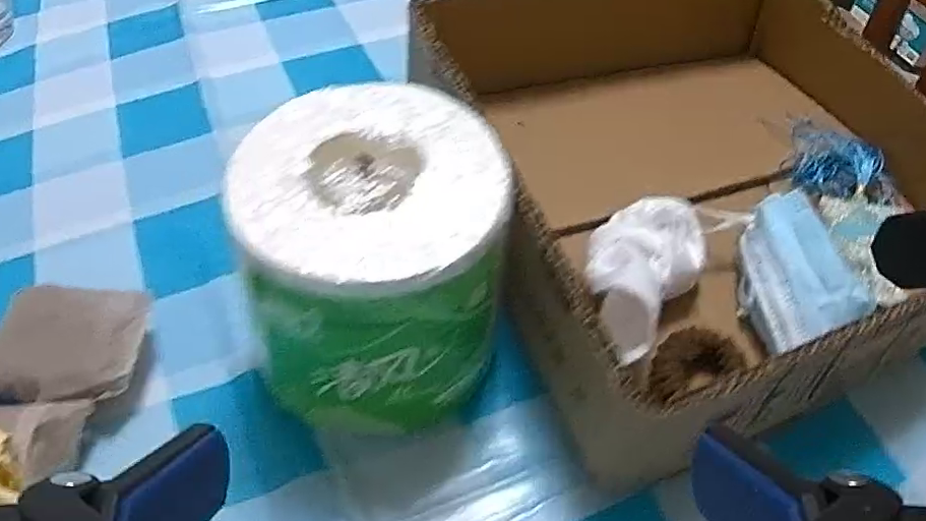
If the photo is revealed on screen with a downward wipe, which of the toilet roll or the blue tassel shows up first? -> the blue tassel
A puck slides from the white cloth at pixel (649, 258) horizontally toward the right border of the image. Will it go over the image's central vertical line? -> no
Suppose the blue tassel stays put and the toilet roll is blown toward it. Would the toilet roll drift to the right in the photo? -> yes
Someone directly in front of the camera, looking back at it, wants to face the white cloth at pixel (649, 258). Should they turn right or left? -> left
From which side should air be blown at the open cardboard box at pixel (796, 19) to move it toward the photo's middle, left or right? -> right
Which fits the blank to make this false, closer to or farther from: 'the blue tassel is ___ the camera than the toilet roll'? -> closer to
